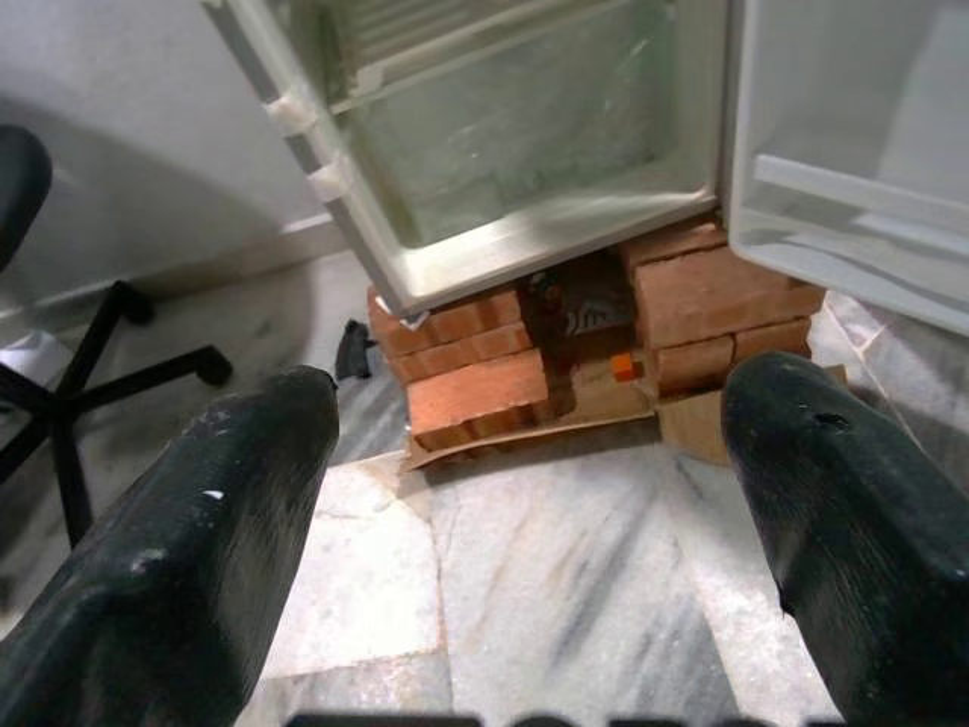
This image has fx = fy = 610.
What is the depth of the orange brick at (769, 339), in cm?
81.0
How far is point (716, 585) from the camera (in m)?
0.74
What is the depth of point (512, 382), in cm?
89.1
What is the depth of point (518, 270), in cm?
79.2
